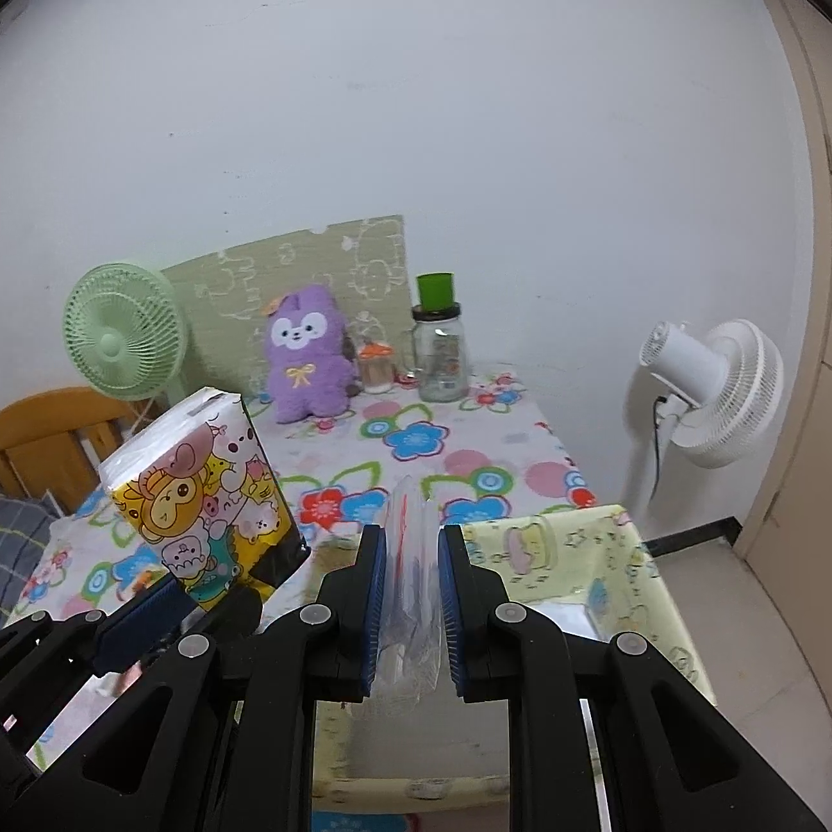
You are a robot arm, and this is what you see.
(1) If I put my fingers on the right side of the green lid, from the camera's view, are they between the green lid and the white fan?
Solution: Yes.
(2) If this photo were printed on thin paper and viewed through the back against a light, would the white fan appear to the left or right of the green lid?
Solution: Left.
